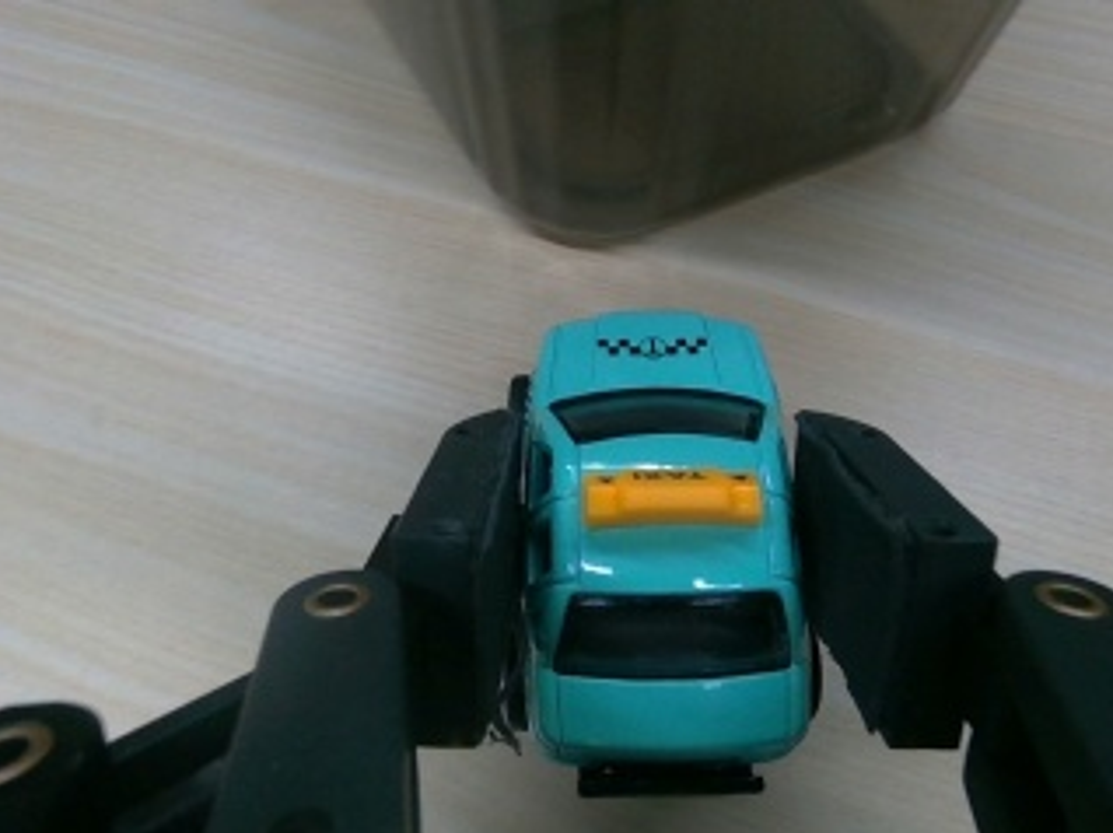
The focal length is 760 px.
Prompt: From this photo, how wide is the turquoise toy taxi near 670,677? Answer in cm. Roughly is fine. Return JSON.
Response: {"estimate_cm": 3}

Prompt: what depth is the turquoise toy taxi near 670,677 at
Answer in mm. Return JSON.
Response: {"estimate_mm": 80}

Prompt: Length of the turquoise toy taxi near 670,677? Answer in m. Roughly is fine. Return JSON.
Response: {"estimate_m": 0.05}

